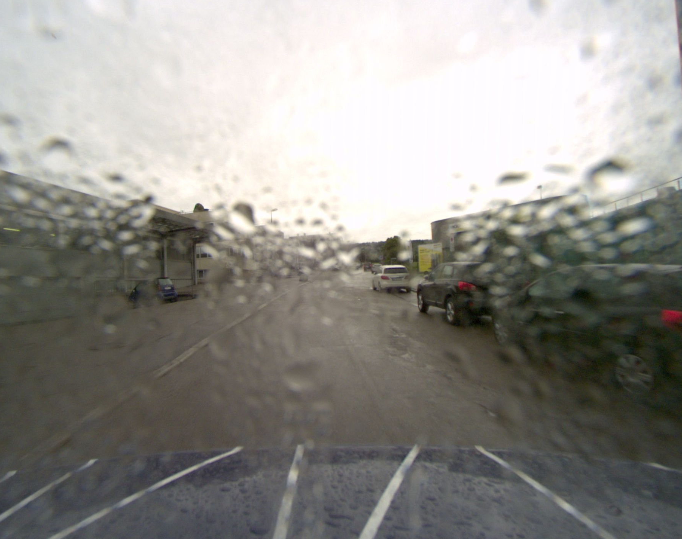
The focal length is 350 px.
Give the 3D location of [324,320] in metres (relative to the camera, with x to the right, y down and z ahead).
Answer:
(-0.60, 1.55, 10.61)

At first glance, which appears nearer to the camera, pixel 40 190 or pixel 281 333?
pixel 281 333

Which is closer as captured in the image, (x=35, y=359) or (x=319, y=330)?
(x=35, y=359)

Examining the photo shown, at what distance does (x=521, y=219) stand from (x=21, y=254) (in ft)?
172

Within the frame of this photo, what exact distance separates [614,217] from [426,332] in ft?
55.7

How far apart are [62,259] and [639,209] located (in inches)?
1195

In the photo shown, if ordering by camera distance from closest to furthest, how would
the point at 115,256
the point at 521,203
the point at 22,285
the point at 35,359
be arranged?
the point at 35,359 < the point at 22,285 < the point at 115,256 < the point at 521,203

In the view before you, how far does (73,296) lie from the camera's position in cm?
1963

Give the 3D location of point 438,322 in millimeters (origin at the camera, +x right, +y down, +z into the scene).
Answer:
(2572, 1460, 9911)

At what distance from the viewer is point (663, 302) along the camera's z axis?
391cm

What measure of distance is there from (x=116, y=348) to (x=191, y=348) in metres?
1.71

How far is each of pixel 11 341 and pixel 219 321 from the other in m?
5.10

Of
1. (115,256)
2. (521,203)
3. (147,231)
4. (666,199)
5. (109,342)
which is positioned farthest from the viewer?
(521,203)

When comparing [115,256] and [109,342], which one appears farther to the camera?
[115,256]

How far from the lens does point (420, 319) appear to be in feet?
34.1

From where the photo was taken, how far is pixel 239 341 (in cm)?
787

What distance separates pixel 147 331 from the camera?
29.0 ft

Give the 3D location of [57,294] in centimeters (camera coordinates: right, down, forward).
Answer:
(-1682, 148, 1858)

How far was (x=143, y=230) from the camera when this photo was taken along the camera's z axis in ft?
83.9

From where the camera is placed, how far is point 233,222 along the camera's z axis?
156 feet

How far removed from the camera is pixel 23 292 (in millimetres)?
16665

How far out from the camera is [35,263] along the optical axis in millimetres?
17160

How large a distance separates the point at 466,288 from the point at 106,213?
22.2 metres
